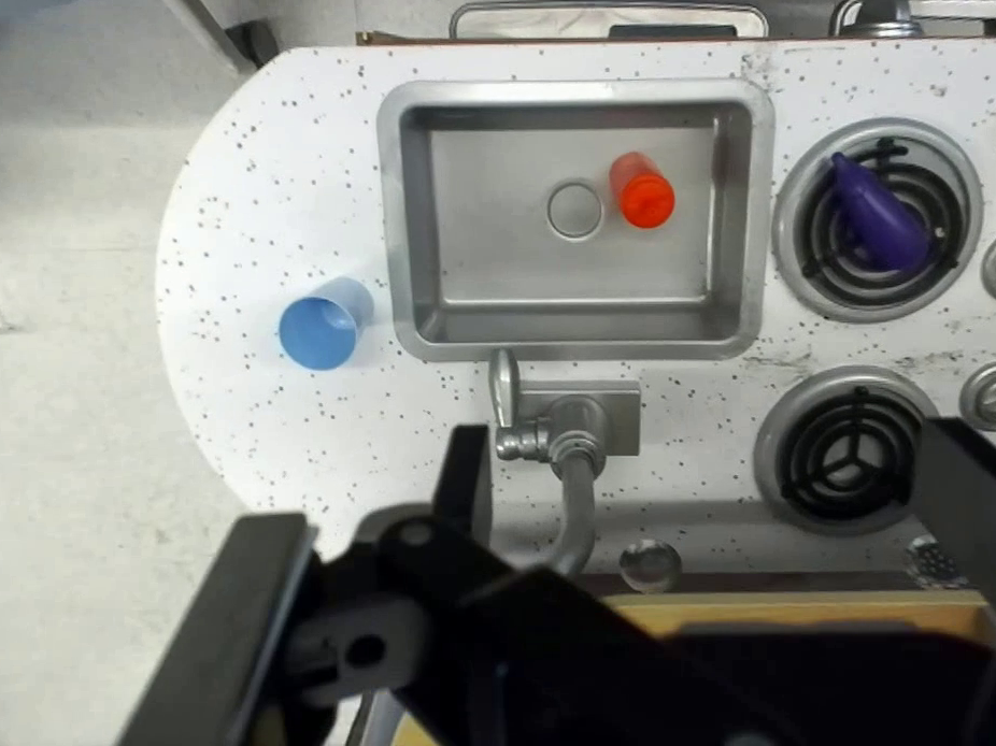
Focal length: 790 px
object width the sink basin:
9.7 in
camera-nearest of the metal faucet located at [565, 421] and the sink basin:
The metal faucet
